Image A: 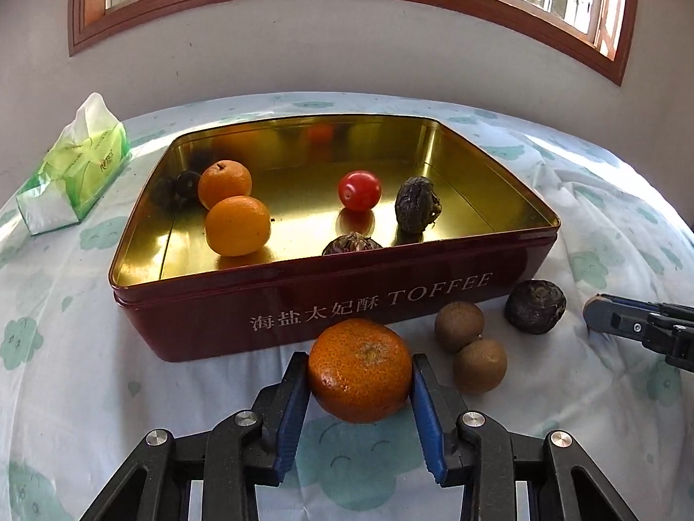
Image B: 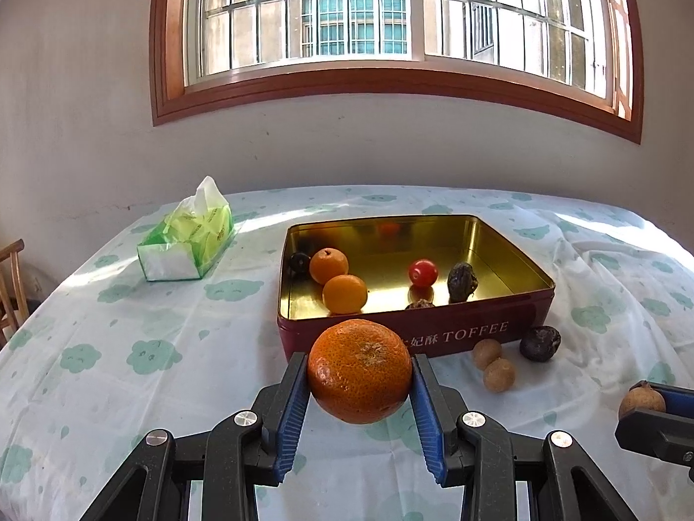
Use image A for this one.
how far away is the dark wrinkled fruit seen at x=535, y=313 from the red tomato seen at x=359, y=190 I get 13.4 cm.
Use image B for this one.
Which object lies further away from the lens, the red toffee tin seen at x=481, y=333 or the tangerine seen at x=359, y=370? The red toffee tin sits farther back.
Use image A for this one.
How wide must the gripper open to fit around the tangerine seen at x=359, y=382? The tangerine seen at x=359, y=382: about 3.8 cm.
